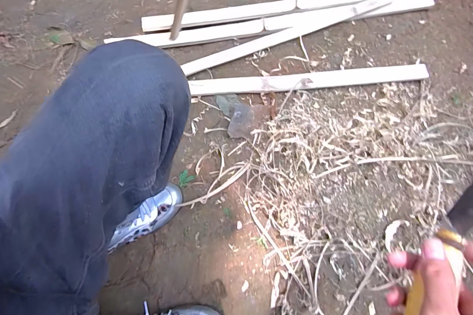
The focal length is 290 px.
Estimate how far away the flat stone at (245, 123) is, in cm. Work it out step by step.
Endpoints: (231, 116), (269, 116)
Physical size ≈ 8.8 cm
Apparent size = 269 - 231 = 38 px
Depth = focal length * physical size / apparent size = 290 * 8.8 / 38 = 67.2 cm
